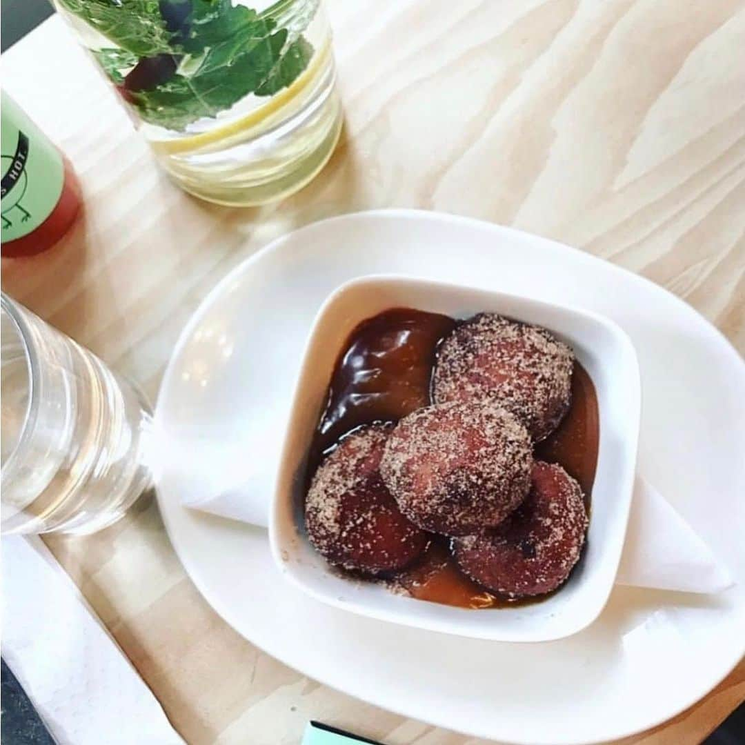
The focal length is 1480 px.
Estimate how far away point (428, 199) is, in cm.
53.3
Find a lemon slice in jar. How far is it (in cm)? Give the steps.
Location: (248, 118)
Endpoints: (159, 154), (330, 49)
Span in pixels = √((330 - 159)² + (154 - 49)²) = 201 px
Physical span ≈ 6.8 cm
Depth = focal length × physical span / span in pixels = 1480 × 6.8 / 201 = 50.1 cm
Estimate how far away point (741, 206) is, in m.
0.519
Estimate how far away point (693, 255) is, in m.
0.517
